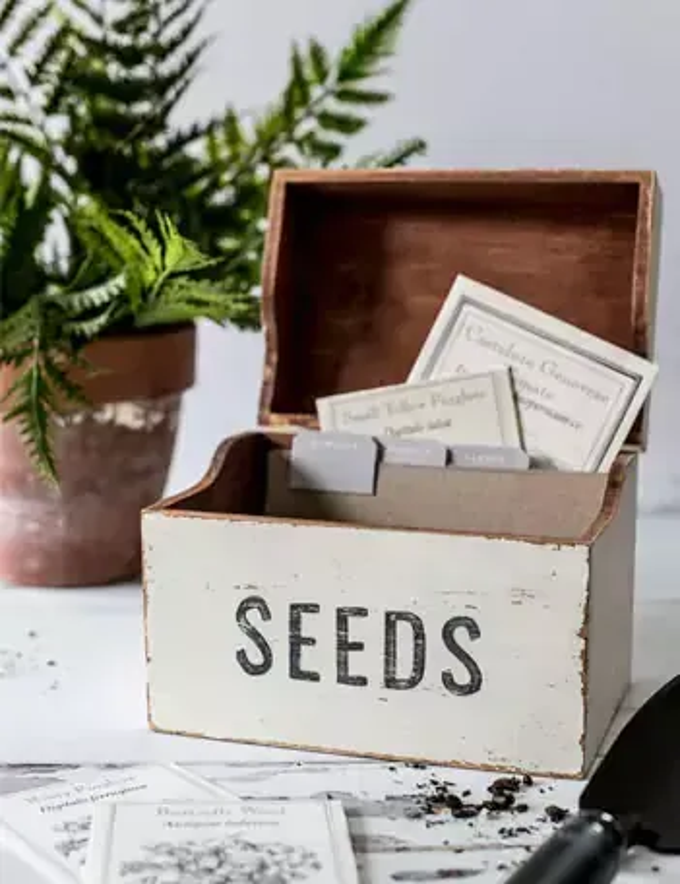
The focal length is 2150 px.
1. Any idea how wide the wooden seed box at (423,549) is, in cm?
Best guess: 17.7 centimeters.
2. I need to know which is larger in reality, the wooden seed box at (423,549) or the grey divider card at (452,501).
The wooden seed box is physically larger.
3. Compared to 10 centimeters, is the box hinged lid at (415,254) wider?
yes
4. The length of the box front panel at (369,640) is what, in cm?
It measures roughly 17.8 centimeters.
5. Out of the box hinged lid at (415,254) and the box front panel at (369,640), which one is the farther away?
The box hinged lid sits farther back.
